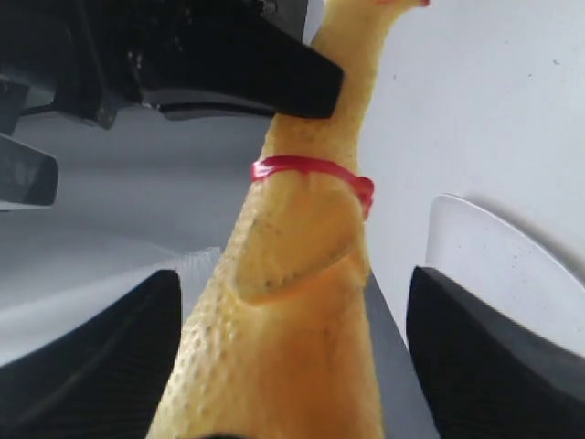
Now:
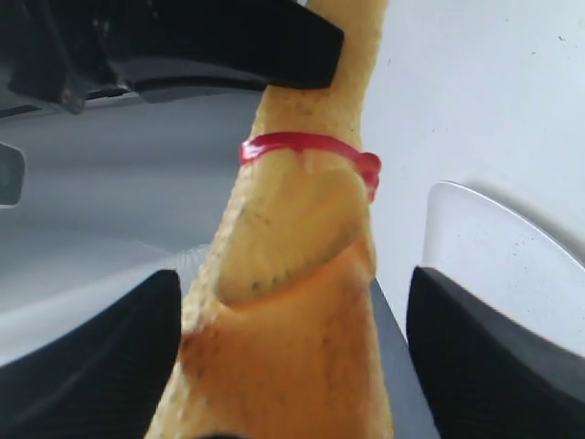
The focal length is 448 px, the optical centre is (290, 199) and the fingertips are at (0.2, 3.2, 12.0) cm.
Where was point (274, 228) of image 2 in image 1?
[283, 237]
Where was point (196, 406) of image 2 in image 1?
[216, 382]
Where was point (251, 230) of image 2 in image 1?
[263, 238]
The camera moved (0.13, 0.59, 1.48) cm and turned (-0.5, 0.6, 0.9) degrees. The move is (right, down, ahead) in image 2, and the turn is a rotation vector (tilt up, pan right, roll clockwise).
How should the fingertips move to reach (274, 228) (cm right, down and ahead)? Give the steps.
Match in image 1: (283, 237)
Lens distortion: small
Corrected for the turn = (283, 237) rotated by (0.5, -0.6, -0.9) degrees = (279, 233)
Shift in x = 279 - 274 = 5 px, too small to triangulate
Depth by eye ≈ 11.3 cm
Right of the camera = (x - centre x) * depth / focal length = (274 - 290) * 11.3 / 448 = -0.4 cm
Down from the camera = (y - centre y) * depth / focal length = (228 - 199) * 11.3 / 448 = 0.7 cm
From the fingertips = (right, down, depth) - fingertips = (-0.4, 0.7, 11.3) - (0.2, 3.2, 12.0) = (-0.6, -2.5, -0.7) cm
Between the fingers? no
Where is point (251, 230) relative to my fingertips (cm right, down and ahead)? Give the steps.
Match in image 1: (263, 238)
Lens distortion: small
Corrected for the turn = (263, 238) rotated by (0.5, -0.6, -0.9) degrees = (259, 235)
Shift in x = 259 - 251 = 8 px, too small to triangulate
Depth by eye ≈ 11.3 cm
Right of the camera = (x - centre x) * depth / focal length = (251 - 290) * 11.3 / 448 = -1.0 cm
Down from the camera = (y - centre y) * depth / focal length = (230 - 199) * 11.3 / 448 = 0.8 cm
From the fingertips = (right, down, depth) - fingertips = (-1.0, 0.8, 11.3) - (0.2, 3.2, 12.0) = (-1.2, -2.4, -0.7) cm
Between the fingers? no
